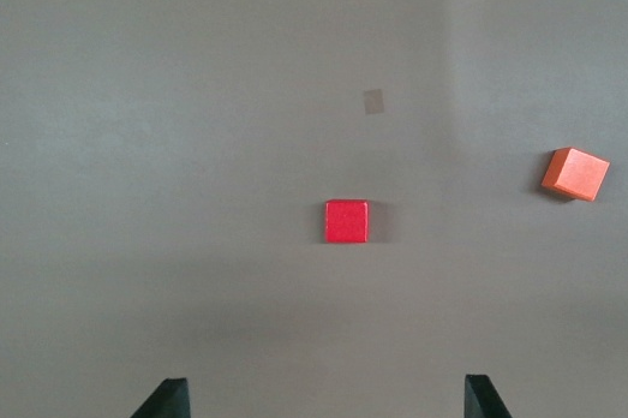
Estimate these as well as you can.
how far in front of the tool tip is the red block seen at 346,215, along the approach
39.0 cm
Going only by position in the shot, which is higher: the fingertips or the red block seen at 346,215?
the red block seen at 346,215
